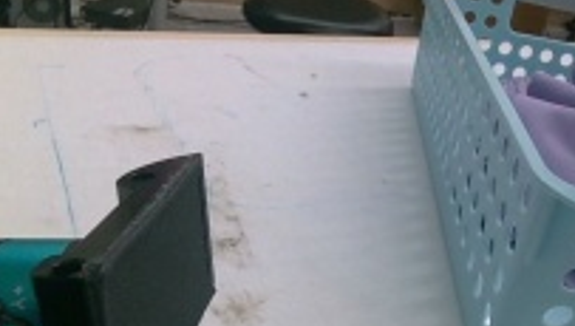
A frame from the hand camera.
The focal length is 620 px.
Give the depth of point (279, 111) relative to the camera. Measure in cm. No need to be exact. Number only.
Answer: 36
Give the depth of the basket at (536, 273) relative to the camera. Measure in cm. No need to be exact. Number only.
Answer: 17
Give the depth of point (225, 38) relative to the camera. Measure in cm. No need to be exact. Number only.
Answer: 45
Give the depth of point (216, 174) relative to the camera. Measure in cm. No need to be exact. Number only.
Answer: 30
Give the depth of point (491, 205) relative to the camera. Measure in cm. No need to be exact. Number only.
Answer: 20
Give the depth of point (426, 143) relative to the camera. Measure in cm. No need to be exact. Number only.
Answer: 34
